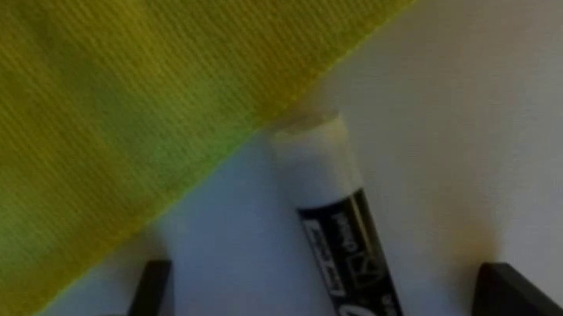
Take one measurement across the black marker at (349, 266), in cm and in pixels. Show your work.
True span: about 1.6 cm
Edges: (320, 276), (385, 256)
Apparent span = sqrt((385 - 320)^2 + (276 - 256)^2) = 68 px
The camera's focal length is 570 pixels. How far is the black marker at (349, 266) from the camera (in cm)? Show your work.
Distance = focal length * true span / apparent span = 570 * 1.6 / 68 = 13.4 cm
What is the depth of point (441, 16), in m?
0.138
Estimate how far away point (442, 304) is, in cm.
16.0
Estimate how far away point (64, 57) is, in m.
0.133
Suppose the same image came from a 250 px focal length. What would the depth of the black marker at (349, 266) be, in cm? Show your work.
Distance = focal length * true span / apparent span = 250 * 1.6 / 68 = 5.9 cm
